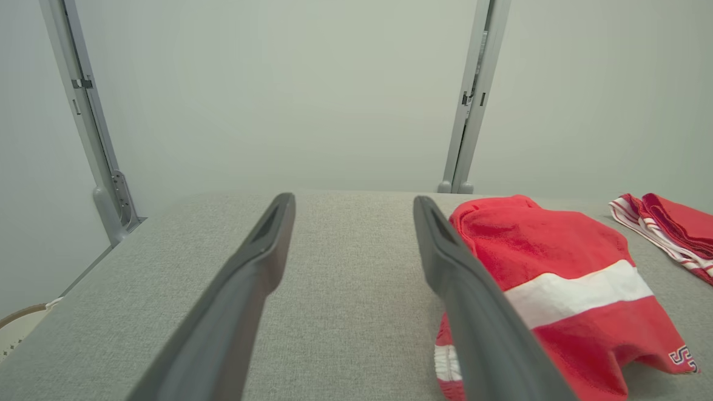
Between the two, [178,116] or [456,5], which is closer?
[456,5]

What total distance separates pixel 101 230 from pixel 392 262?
0.81 m

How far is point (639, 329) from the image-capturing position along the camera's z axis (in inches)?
8.39

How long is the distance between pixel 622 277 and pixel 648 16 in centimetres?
87.5

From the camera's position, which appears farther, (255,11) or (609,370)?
(255,11)

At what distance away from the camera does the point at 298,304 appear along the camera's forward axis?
0.963 feet

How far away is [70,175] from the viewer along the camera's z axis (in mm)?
632

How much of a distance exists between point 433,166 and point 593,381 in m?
0.72

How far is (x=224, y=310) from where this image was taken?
64mm

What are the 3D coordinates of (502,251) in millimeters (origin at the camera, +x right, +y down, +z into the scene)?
(120, 42, 249)

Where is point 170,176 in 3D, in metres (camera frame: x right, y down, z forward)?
(-0.561, -0.073, 0.859)

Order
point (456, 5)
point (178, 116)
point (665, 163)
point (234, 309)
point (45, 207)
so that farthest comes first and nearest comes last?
point (665, 163)
point (178, 116)
point (456, 5)
point (45, 207)
point (234, 309)

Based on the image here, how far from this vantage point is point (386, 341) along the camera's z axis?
26.6 cm

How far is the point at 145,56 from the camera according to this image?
2.297 feet

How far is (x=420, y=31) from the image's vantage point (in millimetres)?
718

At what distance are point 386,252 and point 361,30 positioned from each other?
591 mm

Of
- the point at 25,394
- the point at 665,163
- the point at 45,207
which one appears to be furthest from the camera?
the point at 665,163

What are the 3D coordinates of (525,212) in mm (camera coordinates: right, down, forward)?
(150, 11, 269)

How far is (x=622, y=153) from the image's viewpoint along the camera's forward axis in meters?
0.90

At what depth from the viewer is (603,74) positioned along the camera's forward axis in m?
0.78

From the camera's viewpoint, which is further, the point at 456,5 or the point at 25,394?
the point at 456,5

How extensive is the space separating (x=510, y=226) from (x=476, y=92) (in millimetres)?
652

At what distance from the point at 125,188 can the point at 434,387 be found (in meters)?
0.99
